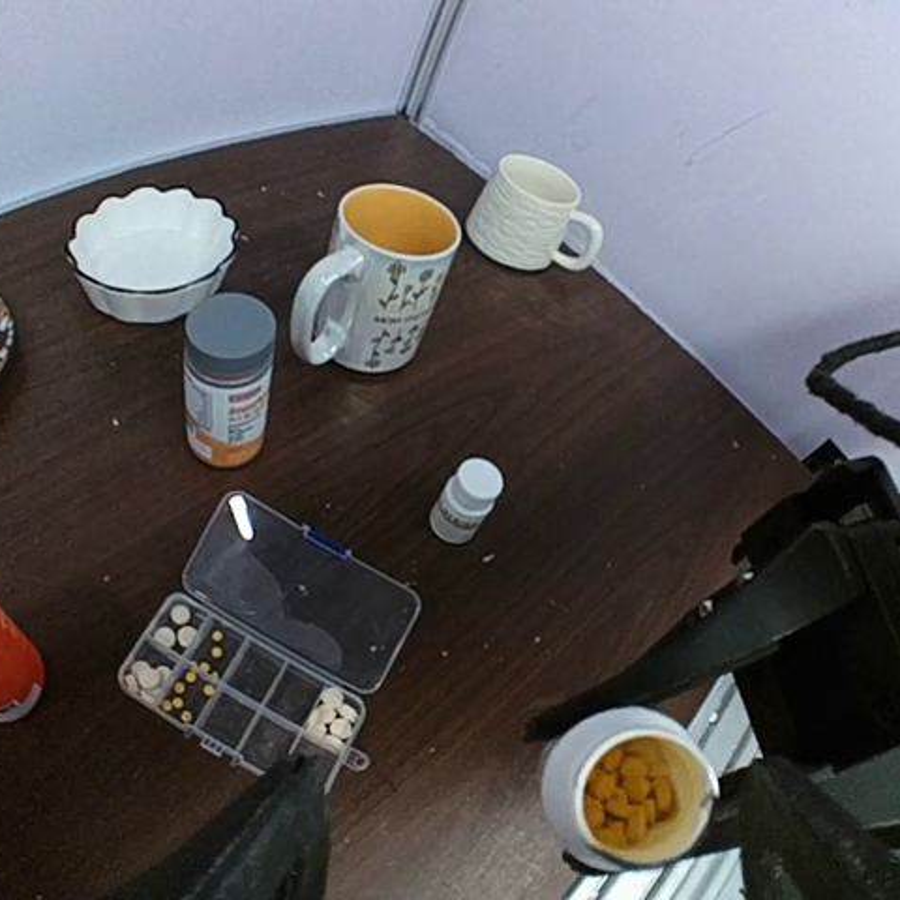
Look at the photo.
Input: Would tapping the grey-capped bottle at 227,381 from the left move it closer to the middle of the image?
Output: yes
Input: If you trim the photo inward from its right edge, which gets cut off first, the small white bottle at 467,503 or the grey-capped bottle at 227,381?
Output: the small white bottle
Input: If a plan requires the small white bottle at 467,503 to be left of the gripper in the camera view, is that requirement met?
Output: yes
